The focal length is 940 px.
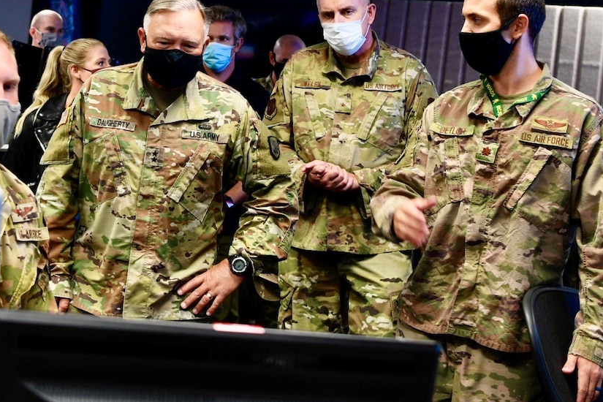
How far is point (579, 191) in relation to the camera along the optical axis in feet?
7.37

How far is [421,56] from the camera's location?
9926 mm

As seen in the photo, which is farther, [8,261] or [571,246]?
[571,246]

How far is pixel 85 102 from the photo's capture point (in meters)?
2.52

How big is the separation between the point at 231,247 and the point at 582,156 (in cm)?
96

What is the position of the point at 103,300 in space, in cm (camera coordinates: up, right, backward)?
(-26, -52, -249)

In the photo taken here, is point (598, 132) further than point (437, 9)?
No

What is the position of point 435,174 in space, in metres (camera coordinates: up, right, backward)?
(0.07, 0.34, -2.39)

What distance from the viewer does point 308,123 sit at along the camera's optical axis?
3.32 meters

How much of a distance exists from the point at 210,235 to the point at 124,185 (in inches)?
10.6

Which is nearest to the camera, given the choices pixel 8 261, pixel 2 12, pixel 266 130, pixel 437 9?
pixel 8 261

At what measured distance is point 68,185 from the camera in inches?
99.1

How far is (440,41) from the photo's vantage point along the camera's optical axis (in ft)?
32.1

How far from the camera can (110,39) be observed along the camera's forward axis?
11.3 metres

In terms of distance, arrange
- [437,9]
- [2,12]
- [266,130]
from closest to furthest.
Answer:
[266,130] < [437,9] < [2,12]

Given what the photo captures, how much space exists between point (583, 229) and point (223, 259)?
969mm

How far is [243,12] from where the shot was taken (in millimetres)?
11354

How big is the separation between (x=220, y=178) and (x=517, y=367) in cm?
93

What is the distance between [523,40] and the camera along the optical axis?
7.82 ft

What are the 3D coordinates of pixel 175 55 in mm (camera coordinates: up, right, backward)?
(386, -333, -2509)

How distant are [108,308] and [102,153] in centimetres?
41

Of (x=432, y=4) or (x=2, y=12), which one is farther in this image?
(x=2, y=12)

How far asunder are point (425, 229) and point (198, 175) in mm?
731
